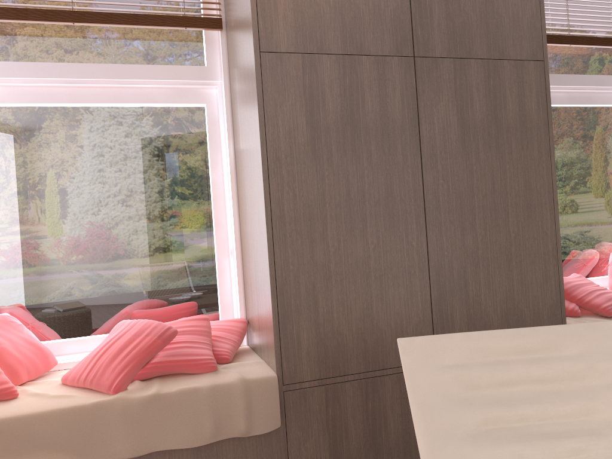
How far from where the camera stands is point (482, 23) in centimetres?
239

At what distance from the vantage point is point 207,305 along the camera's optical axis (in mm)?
2721

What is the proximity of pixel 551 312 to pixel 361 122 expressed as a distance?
1.26 metres

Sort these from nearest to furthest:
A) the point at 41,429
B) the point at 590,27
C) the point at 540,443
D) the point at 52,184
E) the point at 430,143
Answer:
the point at 540,443 → the point at 41,429 → the point at 430,143 → the point at 52,184 → the point at 590,27

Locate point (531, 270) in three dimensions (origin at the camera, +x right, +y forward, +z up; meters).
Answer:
(1.04, 2.44, -0.19)

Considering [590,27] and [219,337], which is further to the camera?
[590,27]

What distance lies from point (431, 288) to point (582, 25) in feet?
7.06

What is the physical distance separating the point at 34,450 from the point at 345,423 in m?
1.15

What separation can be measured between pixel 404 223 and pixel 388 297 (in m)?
0.32

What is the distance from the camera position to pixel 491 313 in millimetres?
2372

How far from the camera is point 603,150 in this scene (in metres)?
3.48

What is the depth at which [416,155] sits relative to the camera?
2280mm

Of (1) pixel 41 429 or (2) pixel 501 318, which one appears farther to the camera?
(2) pixel 501 318

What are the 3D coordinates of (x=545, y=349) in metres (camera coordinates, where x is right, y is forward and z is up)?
(0.69, 1.51, -0.34)

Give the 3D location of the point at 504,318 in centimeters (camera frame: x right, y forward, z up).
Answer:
(90, 239, -40)

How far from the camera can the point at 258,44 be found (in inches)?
82.2

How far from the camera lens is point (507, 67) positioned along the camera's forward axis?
2.42m

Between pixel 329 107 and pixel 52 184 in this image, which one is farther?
pixel 52 184

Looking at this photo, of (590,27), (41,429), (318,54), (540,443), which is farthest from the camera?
(590,27)

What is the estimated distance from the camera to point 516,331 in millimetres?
1523

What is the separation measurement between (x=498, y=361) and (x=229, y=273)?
1559 millimetres

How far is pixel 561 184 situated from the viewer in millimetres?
3382

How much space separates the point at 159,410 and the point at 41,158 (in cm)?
136
